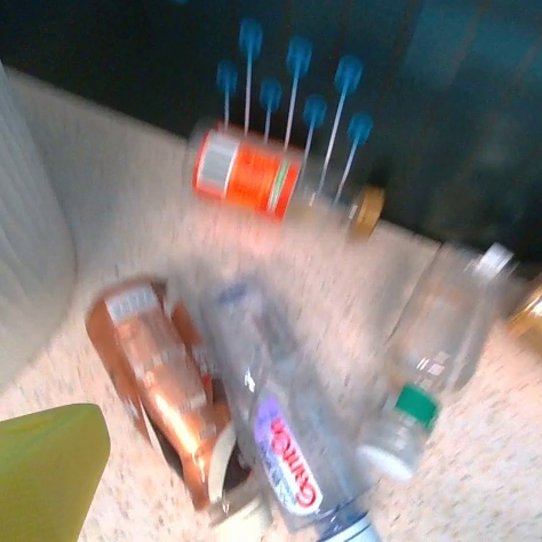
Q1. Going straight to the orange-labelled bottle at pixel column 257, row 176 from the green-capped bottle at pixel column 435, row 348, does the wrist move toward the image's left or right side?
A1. left

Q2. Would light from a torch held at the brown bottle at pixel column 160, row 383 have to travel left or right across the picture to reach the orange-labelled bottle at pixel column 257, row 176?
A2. right

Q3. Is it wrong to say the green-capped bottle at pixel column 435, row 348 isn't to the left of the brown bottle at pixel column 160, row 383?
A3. no

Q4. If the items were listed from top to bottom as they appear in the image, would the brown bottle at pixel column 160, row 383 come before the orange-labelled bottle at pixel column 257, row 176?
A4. no

